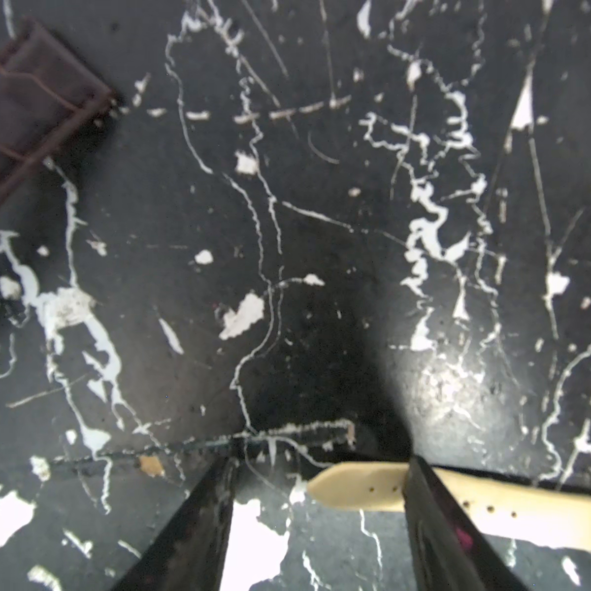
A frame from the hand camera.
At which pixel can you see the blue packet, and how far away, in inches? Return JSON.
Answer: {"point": null, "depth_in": null}
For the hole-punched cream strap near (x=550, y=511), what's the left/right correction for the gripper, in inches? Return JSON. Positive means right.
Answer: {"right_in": 2.5}
